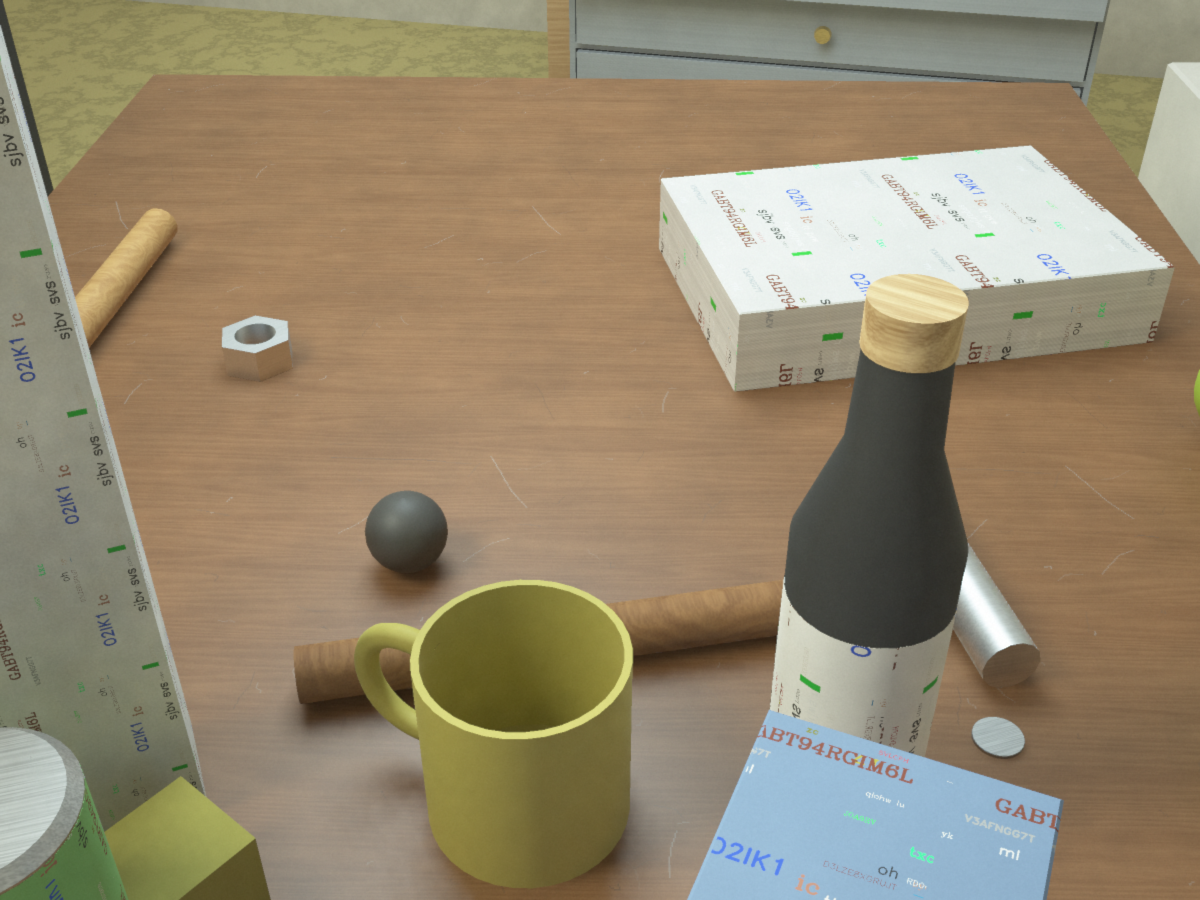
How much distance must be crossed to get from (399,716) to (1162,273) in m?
0.53

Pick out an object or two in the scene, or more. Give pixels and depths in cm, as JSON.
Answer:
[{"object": "coin", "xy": [998, 737], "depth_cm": 54.8}, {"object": "ball", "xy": [406, 531], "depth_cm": 61.0}]

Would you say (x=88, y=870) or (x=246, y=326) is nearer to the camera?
(x=88, y=870)

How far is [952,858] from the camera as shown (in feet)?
0.88

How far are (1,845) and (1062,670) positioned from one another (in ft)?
1.42

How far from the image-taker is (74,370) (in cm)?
39.3

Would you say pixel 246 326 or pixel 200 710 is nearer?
pixel 200 710

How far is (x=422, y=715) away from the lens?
46.4cm

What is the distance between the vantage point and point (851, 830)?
0.28 metres

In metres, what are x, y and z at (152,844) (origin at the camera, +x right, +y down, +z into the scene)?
(-0.157, 0.138, 0.455)

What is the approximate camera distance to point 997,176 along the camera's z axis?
879mm

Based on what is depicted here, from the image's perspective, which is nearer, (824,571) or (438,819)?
(824,571)

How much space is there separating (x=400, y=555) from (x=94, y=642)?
182 mm

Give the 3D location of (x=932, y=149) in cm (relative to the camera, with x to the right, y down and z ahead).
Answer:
(26.8, -24.3, 104.9)

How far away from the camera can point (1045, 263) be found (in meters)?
0.78

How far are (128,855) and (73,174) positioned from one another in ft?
2.33

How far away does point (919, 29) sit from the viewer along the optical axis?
2.04 m

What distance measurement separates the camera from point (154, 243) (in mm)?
878
